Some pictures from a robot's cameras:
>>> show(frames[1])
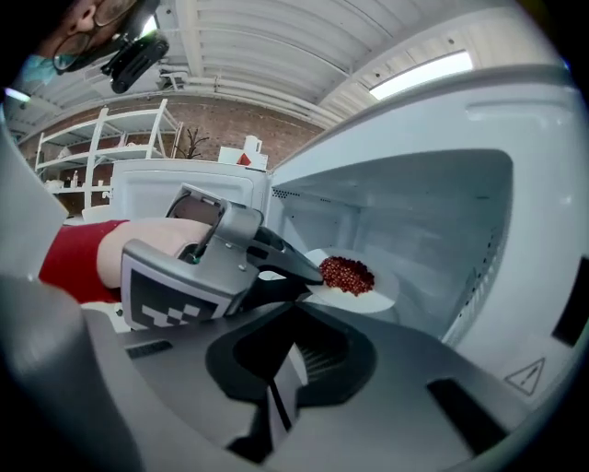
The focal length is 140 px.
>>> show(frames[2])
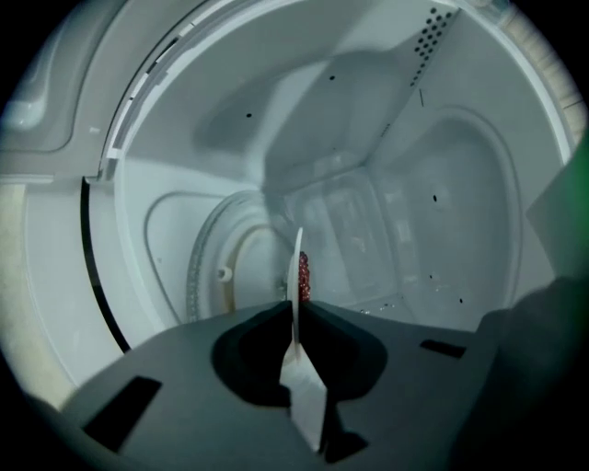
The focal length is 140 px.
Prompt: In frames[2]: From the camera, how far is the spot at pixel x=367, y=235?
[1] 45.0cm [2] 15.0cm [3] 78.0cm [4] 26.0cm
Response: 4

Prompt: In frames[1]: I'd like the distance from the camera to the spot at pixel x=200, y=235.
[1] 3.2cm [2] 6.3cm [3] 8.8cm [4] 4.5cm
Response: 3

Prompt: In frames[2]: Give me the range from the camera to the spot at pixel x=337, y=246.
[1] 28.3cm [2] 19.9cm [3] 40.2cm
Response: 1

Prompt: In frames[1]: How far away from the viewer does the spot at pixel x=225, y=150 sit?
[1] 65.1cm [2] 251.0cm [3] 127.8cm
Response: 3

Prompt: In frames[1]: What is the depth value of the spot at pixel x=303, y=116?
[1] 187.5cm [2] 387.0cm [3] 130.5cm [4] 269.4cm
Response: 1

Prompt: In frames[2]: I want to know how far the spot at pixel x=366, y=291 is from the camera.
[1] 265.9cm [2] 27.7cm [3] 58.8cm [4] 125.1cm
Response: 2

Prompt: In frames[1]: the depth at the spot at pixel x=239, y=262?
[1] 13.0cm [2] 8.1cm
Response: 2

